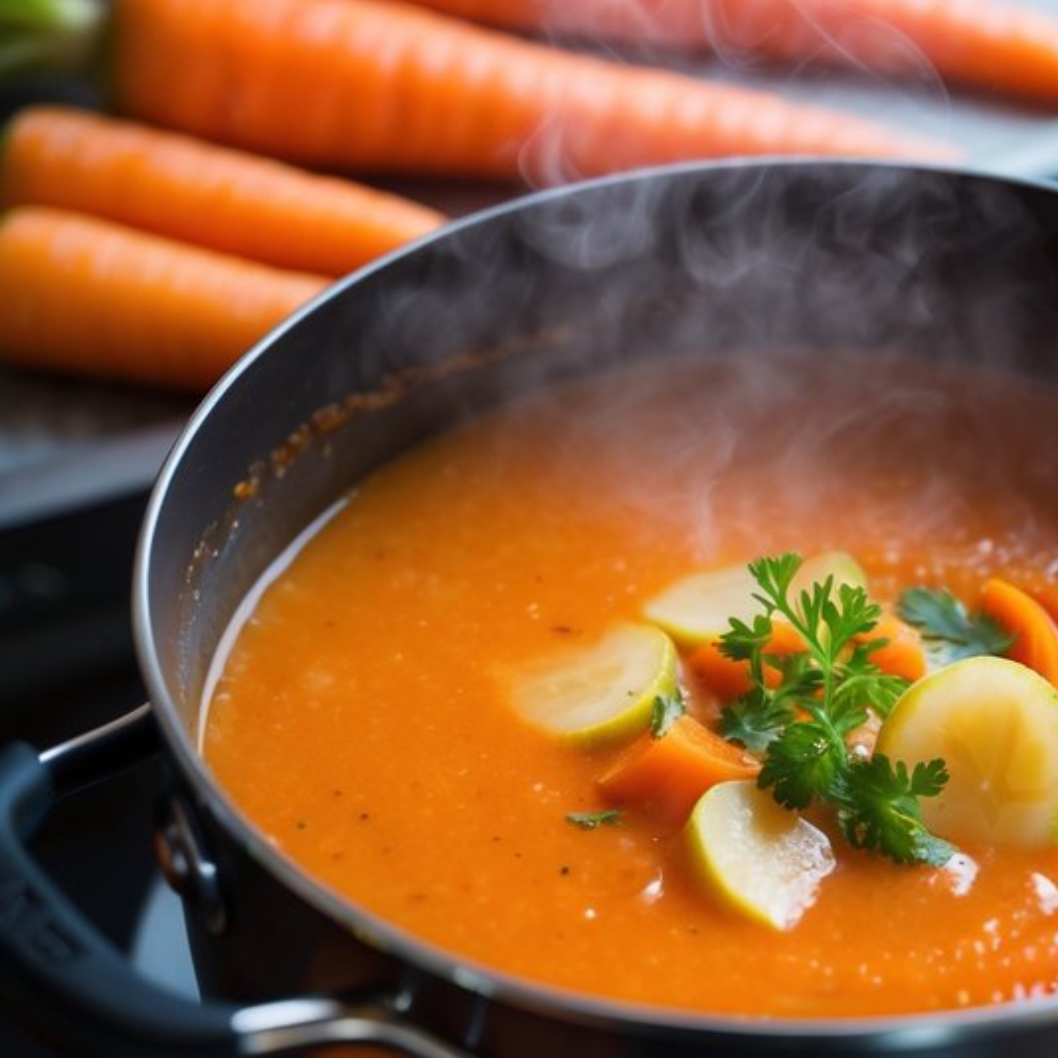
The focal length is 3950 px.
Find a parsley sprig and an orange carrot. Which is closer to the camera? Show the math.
Parsley sprig: pixel (825, 712), depth ≈ 64.5 cm
Orange carrot: pixel (420, 86), depth ≈ 87.7 cm
Compare the depths: 64.5 < 87.7
Closer: parsley sprig
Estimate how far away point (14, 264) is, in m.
0.822
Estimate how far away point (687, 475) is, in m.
0.739
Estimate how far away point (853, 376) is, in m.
0.763
